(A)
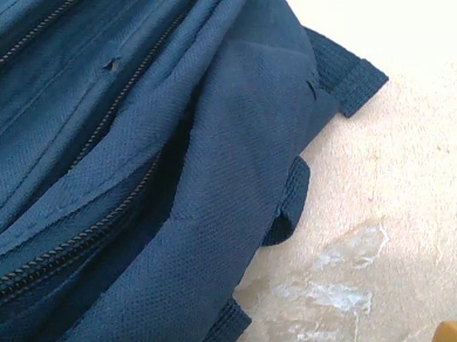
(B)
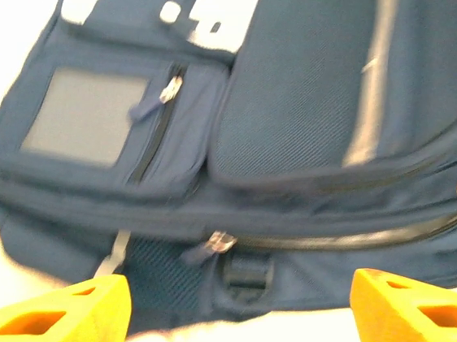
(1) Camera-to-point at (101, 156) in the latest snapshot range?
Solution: The camera is 0.226 meters from the point at (101, 156) in the latest snapshot.
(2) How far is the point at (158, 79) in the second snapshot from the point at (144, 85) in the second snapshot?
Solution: Looks like 0.012 meters.
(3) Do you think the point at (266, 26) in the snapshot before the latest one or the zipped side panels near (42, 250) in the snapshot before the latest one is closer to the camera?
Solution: That would be the zipped side panels near (42, 250) in the snapshot before the latest one.
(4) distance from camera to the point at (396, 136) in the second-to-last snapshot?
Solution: Maybe 0.204 meters.
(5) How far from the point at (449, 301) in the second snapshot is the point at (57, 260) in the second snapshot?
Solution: Looks like 0.235 meters.
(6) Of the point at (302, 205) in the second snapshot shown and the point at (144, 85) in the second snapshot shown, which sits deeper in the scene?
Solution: Looks like the point at (144, 85) in the second snapshot shown.
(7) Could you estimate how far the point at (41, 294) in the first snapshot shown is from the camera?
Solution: It's about 0.103 meters away.
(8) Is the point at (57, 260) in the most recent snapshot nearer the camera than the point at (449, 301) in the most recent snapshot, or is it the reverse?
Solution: the point at (449, 301) in the most recent snapshot
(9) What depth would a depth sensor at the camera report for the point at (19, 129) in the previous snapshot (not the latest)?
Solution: About 0.125 meters from the camera.
